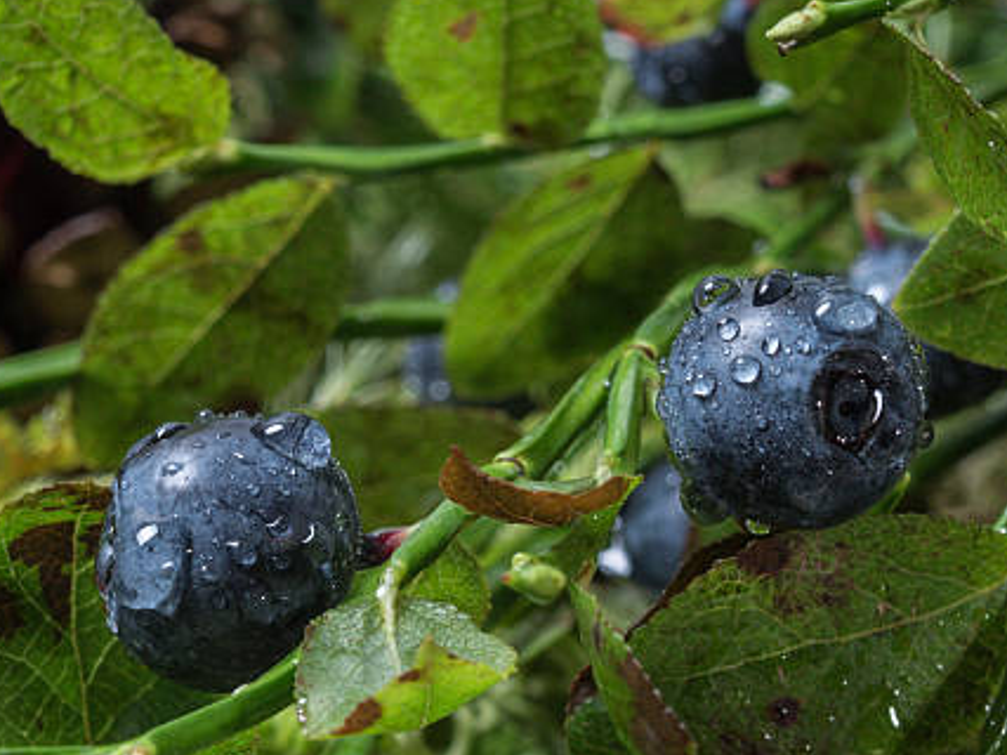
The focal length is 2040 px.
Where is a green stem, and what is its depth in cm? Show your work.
Location: (489, 147)
Edge pixels: (196, 171), (791, 114)
Size in pixels = sqrt((791 - 196)^2 + (171 - 114)^2) = 598 px
Real size: about 2.6 cm
Depth = focal length * real size / size in pixels = 2040 * 2.6 / 598 = 8.9 cm
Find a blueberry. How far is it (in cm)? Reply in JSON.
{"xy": [225, 543], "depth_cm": 6.1}
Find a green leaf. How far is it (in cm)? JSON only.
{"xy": [838, 647], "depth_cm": 6.5}
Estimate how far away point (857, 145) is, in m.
0.09
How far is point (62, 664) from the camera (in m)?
0.07
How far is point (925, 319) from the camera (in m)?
0.07
